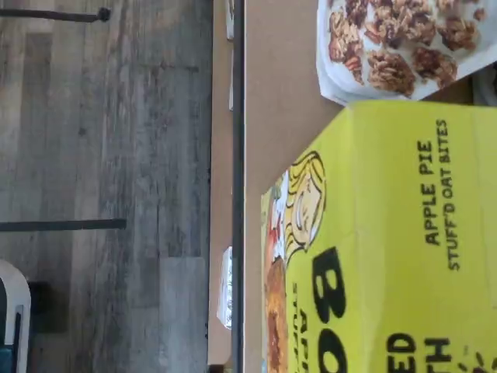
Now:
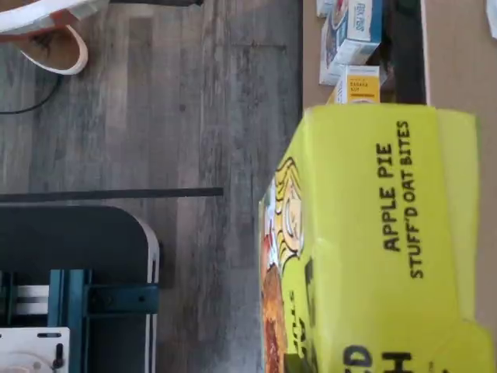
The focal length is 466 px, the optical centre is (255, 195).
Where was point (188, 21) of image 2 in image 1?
[91, 38]
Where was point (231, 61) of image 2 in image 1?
[138, 81]
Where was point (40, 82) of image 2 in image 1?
out of view
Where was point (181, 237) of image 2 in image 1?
[76, 274]
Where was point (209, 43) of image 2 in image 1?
[114, 62]
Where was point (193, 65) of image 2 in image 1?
[96, 85]
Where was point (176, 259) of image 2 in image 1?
[70, 299]
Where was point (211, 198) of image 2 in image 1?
[112, 231]
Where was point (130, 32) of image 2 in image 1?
[26, 48]
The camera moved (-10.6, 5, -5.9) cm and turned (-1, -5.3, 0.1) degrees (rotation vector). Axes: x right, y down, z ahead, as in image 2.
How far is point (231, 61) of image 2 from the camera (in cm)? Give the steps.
Same point in image 1: (138, 81)
Lens distortion: small
With the camera's turn undone = (138, 81) rotated by (1, 5.3, -0.1) degrees = (182, 75)
Shift in x = 182 - 231 = -49 px
Pixels from centre = 182 - 255 = -73 px
Depth = (focal length * move right - pixels from centre * move ahead) / shift = (466 * (-10.6) - (-73) * (-5.9)) / (-49) = (-4939.6 - 430.7) / (-49) = -5370.3 / (-49) = 109.6 cm
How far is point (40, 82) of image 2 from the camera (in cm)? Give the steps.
Same point in image 1: out of view, so can't triangulate
Estimated depth: about 109.2 cm
